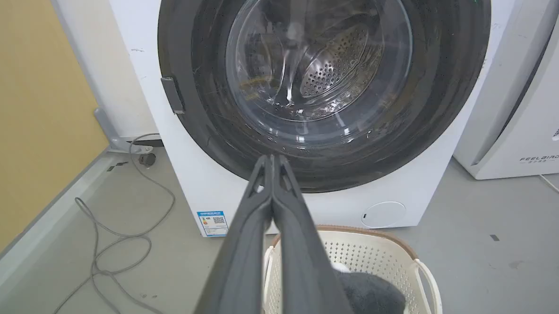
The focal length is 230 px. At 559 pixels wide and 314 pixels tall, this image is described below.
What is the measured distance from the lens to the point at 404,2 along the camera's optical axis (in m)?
0.32

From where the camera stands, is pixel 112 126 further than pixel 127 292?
Yes

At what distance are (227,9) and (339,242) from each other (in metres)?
0.51

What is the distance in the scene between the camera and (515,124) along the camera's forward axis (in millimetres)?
629

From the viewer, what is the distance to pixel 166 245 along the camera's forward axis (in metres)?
0.69

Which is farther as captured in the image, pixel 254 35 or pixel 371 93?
pixel 371 93

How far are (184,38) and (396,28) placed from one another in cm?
32.7

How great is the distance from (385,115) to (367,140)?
0.06 meters

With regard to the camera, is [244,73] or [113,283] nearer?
[244,73]

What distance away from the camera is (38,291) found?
59.1 cm

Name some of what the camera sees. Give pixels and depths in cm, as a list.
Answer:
- yellow panel [25,116]: 66.8 cm
- washing machine [200,191]: 54.4 cm

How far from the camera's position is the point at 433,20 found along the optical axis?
313mm

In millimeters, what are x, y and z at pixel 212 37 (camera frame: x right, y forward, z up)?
(-101, 337, 181)

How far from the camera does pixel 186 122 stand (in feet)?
1.31

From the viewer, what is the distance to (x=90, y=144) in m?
0.90

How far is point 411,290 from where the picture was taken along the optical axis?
43.4cm

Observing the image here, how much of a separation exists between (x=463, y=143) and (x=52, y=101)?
145.7cm

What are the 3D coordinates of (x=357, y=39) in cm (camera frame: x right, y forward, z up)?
(13.6, 39.3, 20.5)
